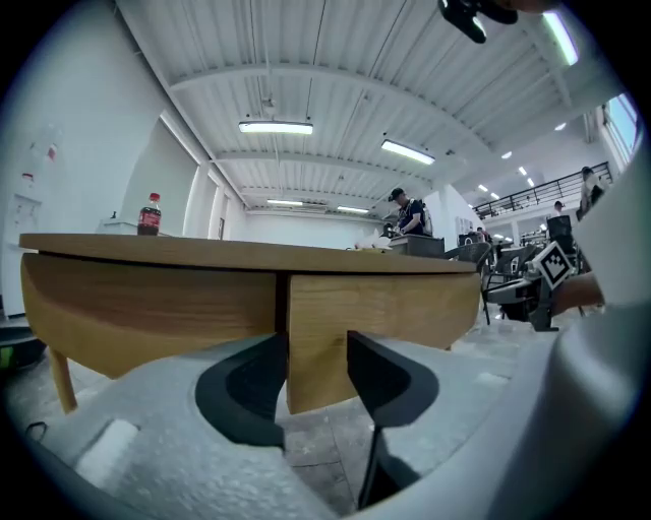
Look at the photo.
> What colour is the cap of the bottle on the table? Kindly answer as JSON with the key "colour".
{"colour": "red"}
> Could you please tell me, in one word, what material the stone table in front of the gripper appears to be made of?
Wood
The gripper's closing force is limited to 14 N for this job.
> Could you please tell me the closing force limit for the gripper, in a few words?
14 N
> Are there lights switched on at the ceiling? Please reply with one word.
Yes
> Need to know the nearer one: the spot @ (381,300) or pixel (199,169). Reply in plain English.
Of the spot @ (381,300) and pixel (199,169), the lower depth value goes to the spot @ (381,300).
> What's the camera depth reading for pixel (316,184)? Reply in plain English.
Along the camera's viewing axis, pixel (316,184) is 447 cm out.
